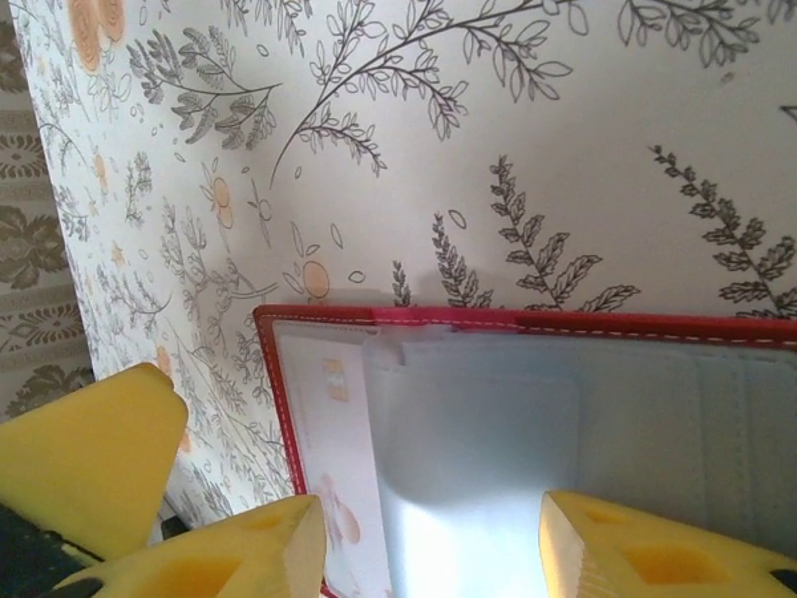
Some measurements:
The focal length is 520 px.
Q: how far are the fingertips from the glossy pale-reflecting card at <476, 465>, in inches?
0.7
